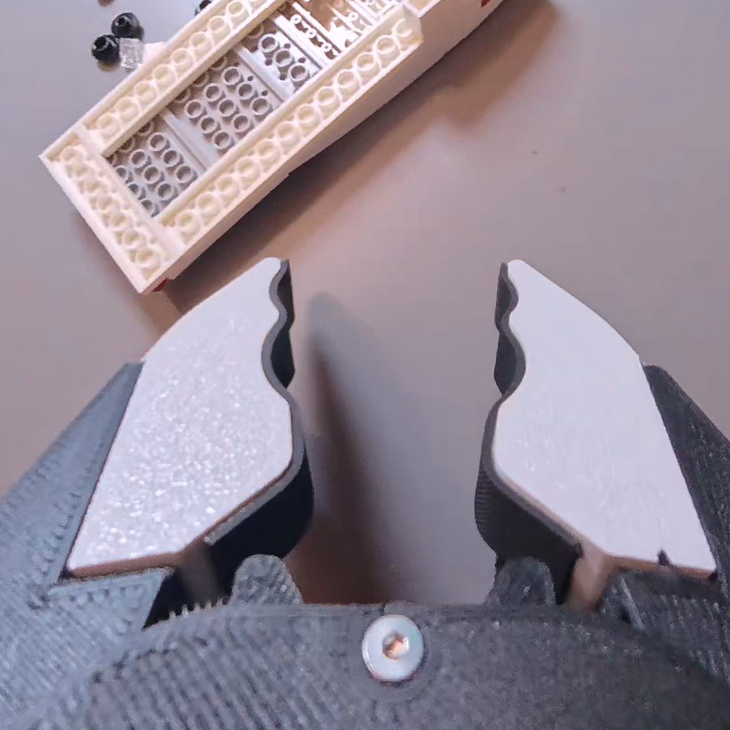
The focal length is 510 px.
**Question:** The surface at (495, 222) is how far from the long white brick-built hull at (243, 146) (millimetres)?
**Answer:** 80 mm.

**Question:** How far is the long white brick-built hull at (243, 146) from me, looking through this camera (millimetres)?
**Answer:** 150 mm.

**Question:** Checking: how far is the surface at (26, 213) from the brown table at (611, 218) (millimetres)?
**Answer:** 196 mm.

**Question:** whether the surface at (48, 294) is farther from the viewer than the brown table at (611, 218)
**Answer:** Yes.

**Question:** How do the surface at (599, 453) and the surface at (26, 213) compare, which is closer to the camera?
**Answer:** The surface at (599, 453).

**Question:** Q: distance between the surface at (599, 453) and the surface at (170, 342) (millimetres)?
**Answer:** 77 mm.

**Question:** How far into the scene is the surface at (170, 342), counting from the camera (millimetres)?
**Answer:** 99 mm.

